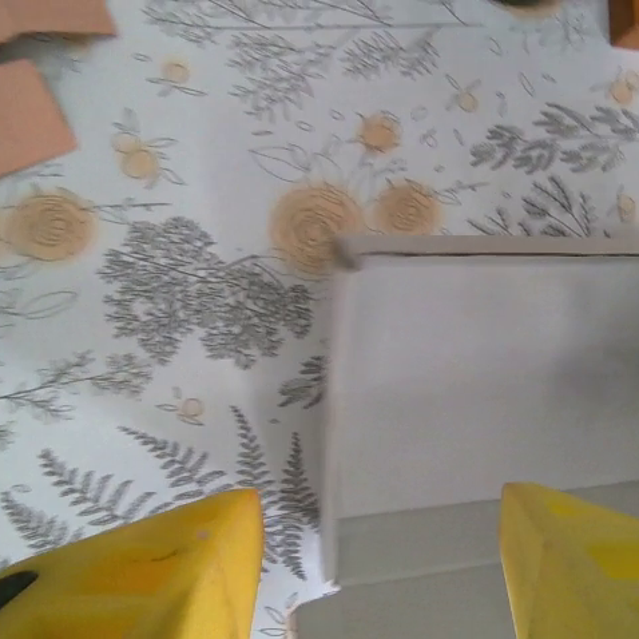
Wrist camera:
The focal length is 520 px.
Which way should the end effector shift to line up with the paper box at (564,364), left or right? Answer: Easy: right.
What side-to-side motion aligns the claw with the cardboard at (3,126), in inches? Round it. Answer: It's 6 inches to the left.
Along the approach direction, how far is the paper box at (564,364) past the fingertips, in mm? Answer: Around 111 millimeters forward.
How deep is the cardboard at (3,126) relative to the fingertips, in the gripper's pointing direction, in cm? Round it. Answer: Close to 14 centimeters.
